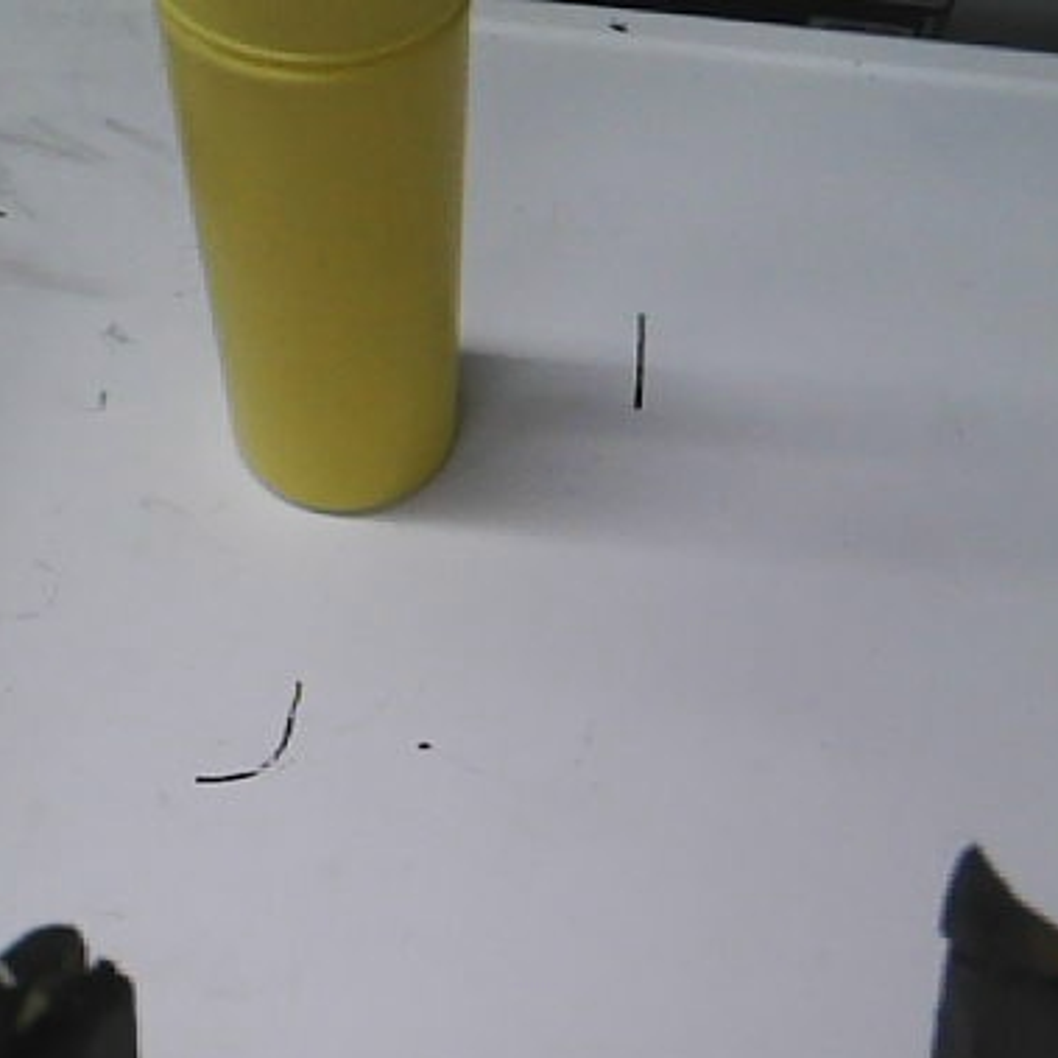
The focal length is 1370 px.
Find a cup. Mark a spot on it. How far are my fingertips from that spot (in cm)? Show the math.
Where the fingertips would meet: at (534, 1014), depth ≈ 11.7 cm
Cup: at (319, 104), depth ≈ 26.5 cm
Ahead = object depth - fingertip depth = 26.5 - 11.7 = 14.8 cm
Right of the fingertips ≈ -3.7 cm
Down from the fingertips ≈ -13.4 cm
Straight-line distance = √(ahead² + right² + down²) = √(14.8² + (-3.7)² + (-13.4)²) = 20.3 cm
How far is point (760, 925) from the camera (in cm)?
32.8
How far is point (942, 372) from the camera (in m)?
0.424
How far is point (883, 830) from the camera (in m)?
0.343
